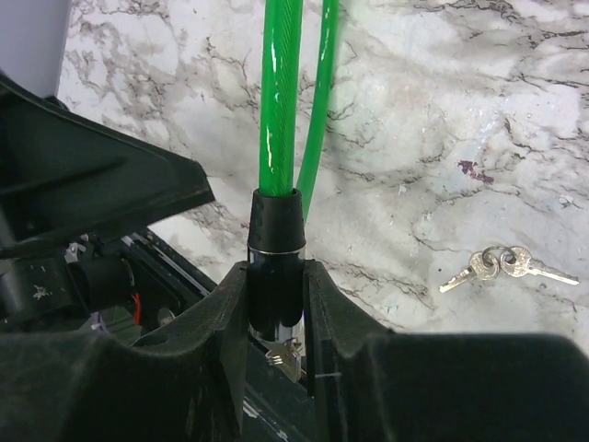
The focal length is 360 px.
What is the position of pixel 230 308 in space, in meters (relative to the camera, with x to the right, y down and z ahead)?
(-0.018, 0.023, 0.095)

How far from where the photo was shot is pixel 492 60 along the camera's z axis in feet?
0.76

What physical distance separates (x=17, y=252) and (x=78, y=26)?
1.435 ft

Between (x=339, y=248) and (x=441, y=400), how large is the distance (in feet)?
0.89

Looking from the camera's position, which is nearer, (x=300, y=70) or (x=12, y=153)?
(x=12, y=153)

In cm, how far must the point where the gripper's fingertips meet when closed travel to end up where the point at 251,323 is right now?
2.5

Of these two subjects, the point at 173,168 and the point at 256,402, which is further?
the point at 256,402

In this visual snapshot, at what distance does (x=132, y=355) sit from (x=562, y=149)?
26.2 cm

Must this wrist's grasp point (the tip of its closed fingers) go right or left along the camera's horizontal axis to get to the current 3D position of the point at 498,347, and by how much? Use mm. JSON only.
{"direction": "right", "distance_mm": 25}

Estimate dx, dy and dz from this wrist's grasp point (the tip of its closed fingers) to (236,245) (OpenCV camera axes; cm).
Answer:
(-5.5, 0.2, 21.0)

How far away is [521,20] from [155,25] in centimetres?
34.4

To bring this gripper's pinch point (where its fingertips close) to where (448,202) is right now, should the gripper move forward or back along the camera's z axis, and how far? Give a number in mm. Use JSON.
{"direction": "forward", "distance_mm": 106}

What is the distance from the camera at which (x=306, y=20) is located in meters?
0.29

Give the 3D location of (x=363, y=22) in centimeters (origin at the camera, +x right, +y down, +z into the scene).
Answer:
(5.0, -15.2, 27.1)

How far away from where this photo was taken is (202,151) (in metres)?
0.37

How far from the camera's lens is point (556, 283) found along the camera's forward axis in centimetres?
22.8

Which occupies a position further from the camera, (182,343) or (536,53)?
(536,53)

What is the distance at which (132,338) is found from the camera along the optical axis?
1.521 feet

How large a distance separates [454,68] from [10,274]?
41.1 cm

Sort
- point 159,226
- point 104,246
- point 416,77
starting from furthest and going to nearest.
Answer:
point 104,246 → point 159,226 → point 416,77

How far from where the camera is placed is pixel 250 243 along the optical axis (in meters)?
0.13

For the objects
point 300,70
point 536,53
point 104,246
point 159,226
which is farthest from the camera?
point 104,246

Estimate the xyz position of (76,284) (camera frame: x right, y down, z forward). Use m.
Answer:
(-0.233, 0.064, 0.378)

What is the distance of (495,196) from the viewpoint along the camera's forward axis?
24.0 centimetres

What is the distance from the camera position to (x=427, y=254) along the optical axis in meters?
0.27

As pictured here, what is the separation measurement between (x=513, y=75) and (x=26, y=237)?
0.28m

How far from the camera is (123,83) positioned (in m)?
0.42
